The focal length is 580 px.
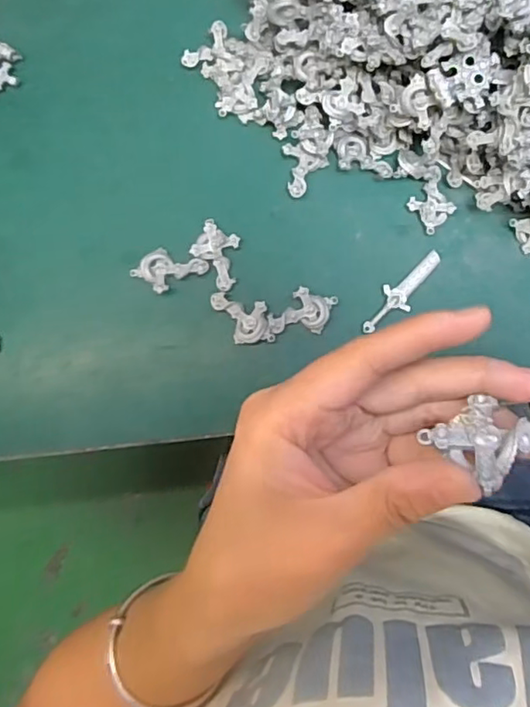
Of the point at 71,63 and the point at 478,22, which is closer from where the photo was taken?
the point at 478,22

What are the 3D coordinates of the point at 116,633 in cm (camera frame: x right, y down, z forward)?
(-6.4, 12.5, 29.5)

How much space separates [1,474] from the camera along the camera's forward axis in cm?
115.7

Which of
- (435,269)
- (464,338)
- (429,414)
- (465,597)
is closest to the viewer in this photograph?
(464,338)

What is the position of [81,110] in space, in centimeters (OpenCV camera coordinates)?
(-13.3, -18.5, 44.2)

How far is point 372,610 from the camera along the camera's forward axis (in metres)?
0.290

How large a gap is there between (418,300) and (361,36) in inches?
7.18

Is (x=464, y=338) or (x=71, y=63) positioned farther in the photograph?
(x=71, y=63)

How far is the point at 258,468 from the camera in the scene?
0.627 feet

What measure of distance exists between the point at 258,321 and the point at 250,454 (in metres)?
0.226

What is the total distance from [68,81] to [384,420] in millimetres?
380

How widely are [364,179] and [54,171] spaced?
228 millimetres

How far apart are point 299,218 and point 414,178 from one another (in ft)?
0.295

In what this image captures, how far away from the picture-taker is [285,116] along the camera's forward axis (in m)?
0.411

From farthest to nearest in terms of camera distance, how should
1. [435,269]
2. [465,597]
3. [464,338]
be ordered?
[435,269] → [465,597] → [464,338]

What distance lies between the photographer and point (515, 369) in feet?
0.589

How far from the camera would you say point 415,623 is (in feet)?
0.911

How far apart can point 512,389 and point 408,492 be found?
46 mm

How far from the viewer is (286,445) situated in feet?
0.620

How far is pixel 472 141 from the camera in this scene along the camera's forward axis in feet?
1.177

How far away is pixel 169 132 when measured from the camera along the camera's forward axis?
0.436 m

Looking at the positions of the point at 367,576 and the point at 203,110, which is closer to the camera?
the point at 367,576

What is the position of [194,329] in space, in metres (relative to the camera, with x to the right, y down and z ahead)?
(-0.046, -0.021, 0.430)
